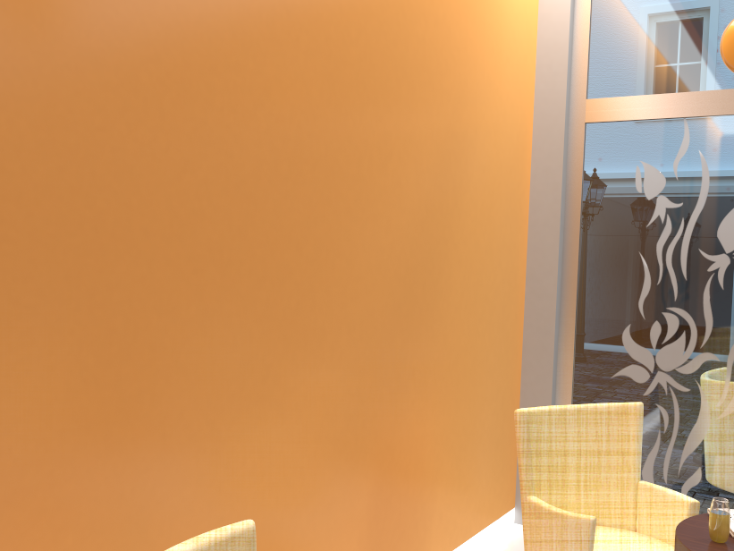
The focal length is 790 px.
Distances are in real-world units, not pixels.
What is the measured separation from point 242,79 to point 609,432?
7.44 feet

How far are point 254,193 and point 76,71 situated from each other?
2.51ft

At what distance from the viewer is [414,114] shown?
3567mm

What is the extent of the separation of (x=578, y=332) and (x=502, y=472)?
971mm

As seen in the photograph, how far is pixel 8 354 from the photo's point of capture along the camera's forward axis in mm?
1845

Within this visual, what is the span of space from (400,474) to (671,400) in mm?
1900

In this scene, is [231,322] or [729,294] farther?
[729,294]

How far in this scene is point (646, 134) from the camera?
184 inches

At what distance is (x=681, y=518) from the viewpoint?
3.30m

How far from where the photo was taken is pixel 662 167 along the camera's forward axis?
15.2 ft

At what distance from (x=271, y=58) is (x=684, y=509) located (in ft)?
7.97

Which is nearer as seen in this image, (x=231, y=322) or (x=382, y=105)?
(x=231, y=322)

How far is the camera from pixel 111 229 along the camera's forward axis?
2.10 m

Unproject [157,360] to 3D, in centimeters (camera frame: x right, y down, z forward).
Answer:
(-60, 25, 226)

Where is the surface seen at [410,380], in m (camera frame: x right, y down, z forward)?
(0.20, 0.48, 3.66)

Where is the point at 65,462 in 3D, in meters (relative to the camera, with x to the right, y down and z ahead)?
(-0.77, 0.48, 2.00)

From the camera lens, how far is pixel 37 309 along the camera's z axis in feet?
6.26

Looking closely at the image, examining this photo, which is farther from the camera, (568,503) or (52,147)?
(568,503)

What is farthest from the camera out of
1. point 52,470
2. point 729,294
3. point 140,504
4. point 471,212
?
point 729,294

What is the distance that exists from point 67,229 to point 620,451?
8.65ft

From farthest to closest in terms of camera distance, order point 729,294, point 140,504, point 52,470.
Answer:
point 729,294
point 140,504
point 52,470

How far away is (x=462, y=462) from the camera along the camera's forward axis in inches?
166

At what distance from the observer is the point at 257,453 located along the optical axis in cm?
269
